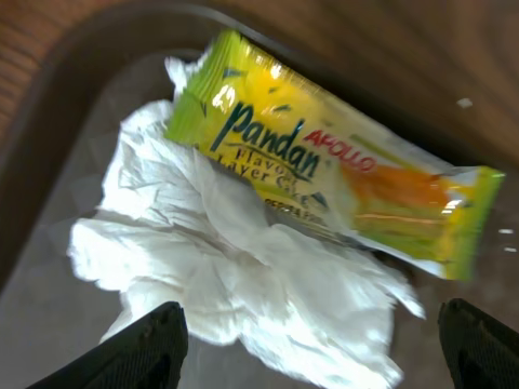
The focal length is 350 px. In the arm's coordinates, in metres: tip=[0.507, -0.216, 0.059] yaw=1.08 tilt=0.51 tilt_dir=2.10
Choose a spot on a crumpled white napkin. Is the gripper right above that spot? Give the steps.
Crumpled white napkin: pixel (234, 275)
Spot straight below the gripper: (282, 287)
Gap right in the image: about -0.017 m
Gap up in the image: about 0.004 m
Image right, in the arm's axes = (cos(yaw), sin(yaw)) = (cos(1.08), sin(1.08)) = (0.471, 0.882)
Image up, in the arm's axes = (-sin(yaw), cos(yaw)) = (-0.882, 0.471)
Move = gap right * image right + gap up * image up = -0.017 * (0.471, 0.882) + 0.004 * (-0.882, 0.471) = (-0.012, -0.013) m
Goal = tip + move = (0.507, -0.216) + (-0.012, -0.013) = (0.495, -0.229) m
Length of the move = sqrt((-0.012)^2 + (-0.013)^2) = 0.018 m
Lined up (within 0.02 m)? 0.018 < 0.02, so yes
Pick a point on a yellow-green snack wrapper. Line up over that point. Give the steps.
Yellow-green snack wrapper: pixel (330, 162)
Spot straight below the gripper: (282, 287)
Gap right in the image: about 0.023 m
Gap up in the image: about 0.046 m
Image right, in the arm's axes = (cos(yaw), sin(yaw)) = (cos(1.08), sin(1.08)) = (0.471, 0.882)
Image up, in the arm's axes = (-sin(yaw), cos(yaw)) = (-0.882, 0.471)
Move = gap right * image right + gap up * image up = 0.023 * (0.471, 0.882) + 0.046 * (-0.882, 0.471) = (-0.030, 0.042) m
Goal = tip + move = (0.507, -0.216) + (-0.030, 0.042) = (0.477, -0.174) m
Length of the move = sqrt((-0.030)^2 + 0.042^2) = 0.052 m
Lined up already (within 0.02 m)? 0.052 >= 0.02, so no
